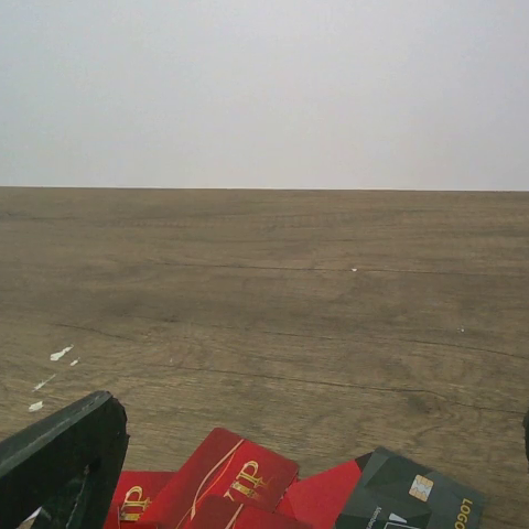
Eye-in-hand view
**Going sideways, which direction moves the gripper away from the red VIP card located at (227, 467): right or left?**
Right.

**Which side is the black card located at (399, 495) on compared to the red VIP card located at (227, 467) in the image, right or left?**
Right.

**Which way in the image should the gripper move, vertically, to back off from the red VIP card located at (227, 467)? Reply with up or down.**
Up.

